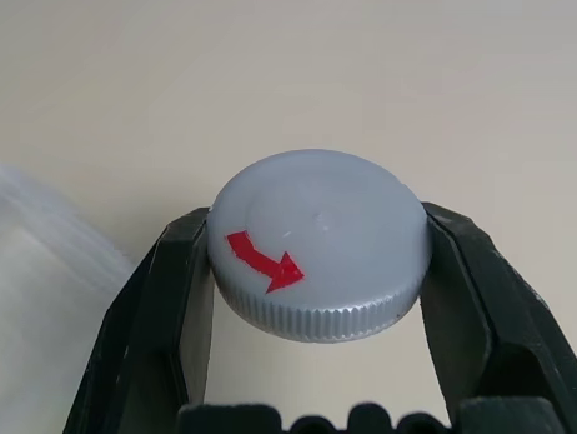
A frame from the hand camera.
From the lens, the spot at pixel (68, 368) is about 0.248 m away.
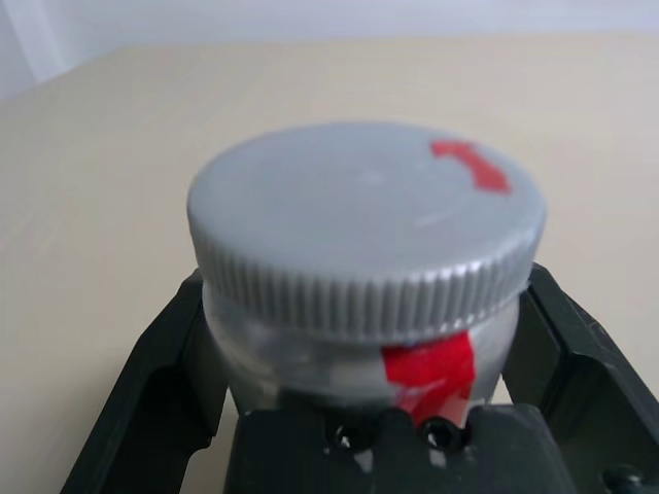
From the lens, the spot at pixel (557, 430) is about 0.082 m away.
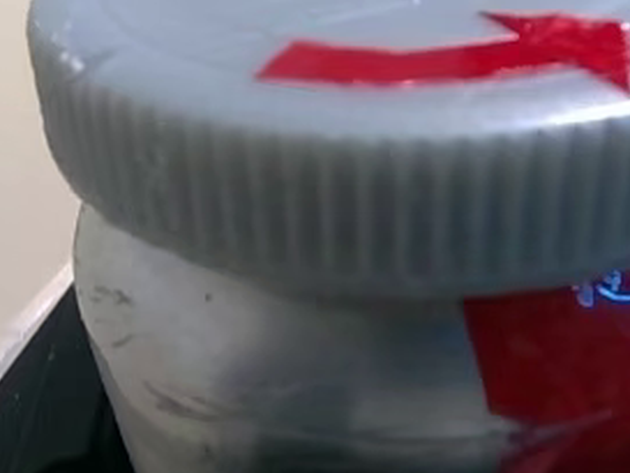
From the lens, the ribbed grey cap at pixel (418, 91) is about 0.060 m away.
